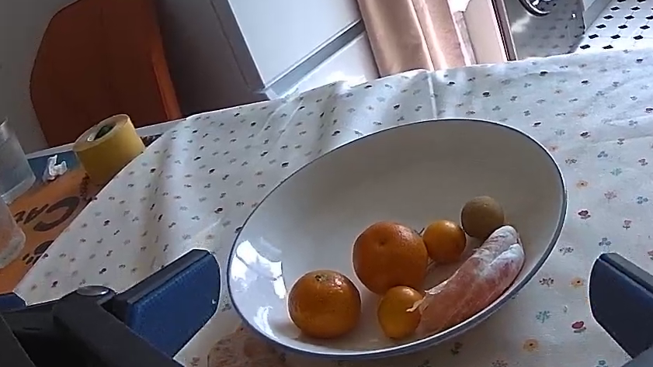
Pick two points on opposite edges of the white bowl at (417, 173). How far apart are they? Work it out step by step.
Physical size ≈ 19.9 cm
Edge pixels: (233, 303), (562, 179)
Size in pixels = √((562 - 233)² + (303 - 179)²) = 352 px
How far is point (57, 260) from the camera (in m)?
0.463
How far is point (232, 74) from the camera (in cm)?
116.6
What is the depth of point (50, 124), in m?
1.236
